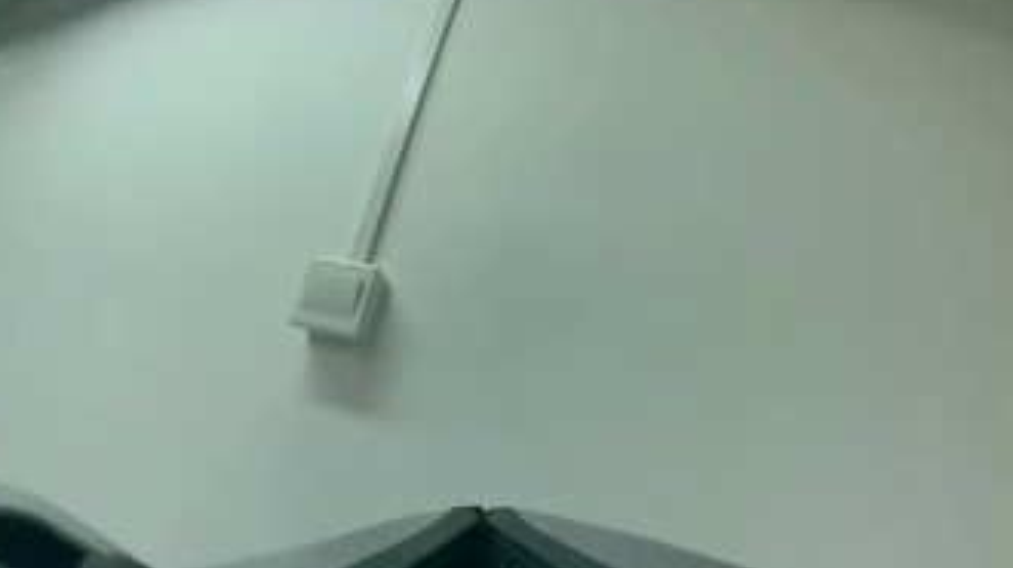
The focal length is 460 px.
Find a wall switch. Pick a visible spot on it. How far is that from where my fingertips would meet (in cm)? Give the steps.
Where the fingertips would meet: pixel (465, 505), depth ~ 10.7 cm
Wall switch: pixel (339, 299), depth ~ 49.0 cm
Forward = object depth - fingertip depth = 49.0 - 10.7 = 38.3 cm
Right of the fingertips ~ -16.2 cm
Down from the fingertips ~ -4.0 cm
Total distance = sqrt(forward**2 + right**2 + down**2) = sqrt(38.3**2 + (-16.2)**2 + (-4.0)**2) = 41.8 cm
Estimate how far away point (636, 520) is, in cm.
40.7
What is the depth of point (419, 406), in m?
0.48
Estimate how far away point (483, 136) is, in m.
0.61
